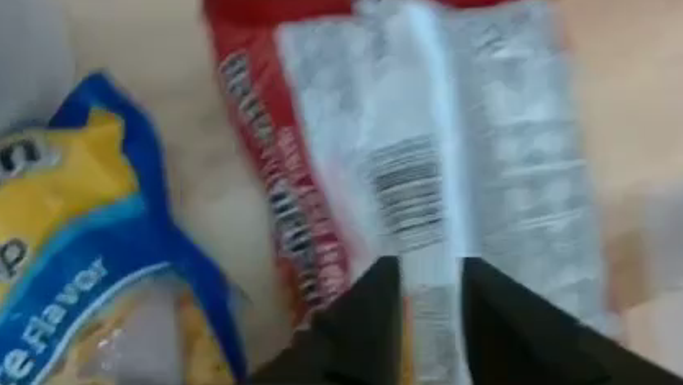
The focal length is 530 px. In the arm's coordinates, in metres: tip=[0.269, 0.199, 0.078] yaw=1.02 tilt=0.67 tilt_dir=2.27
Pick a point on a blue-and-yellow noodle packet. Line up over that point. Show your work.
Blue-and-yellow noodle packet: at (36, 284)
Spot straight below the gripper: (359, 306)
Gap right in the picture ≈ -0.086 m
Gap up in the picture ≈ 0.001 m
Picture right, in the arm's axes = (cos(yaw), sin(yaw)) = (cos(1.02), sin(1.02)) = (0.523, 0.852)
Picture up, in the arm's axes = (-sin(yaw), cos(yaw)) = (-0.852, 0.523)
Move = gap right × picture right + gap up × picture up = -0.086 × (0.523, 0.852) + 0.001 × (-0.852, 0.523) = (-0.046, -0.073) m
Target = tip + move = (0.269, 0.199) + (-0.046, -0.073) = (0.223, 0.126) m
Length of the move = √((-0.046)² + (-0.073)²) = 0.086 m
Lined up already (within 0.02 m)? 0.086 ≥ 0.02, so no
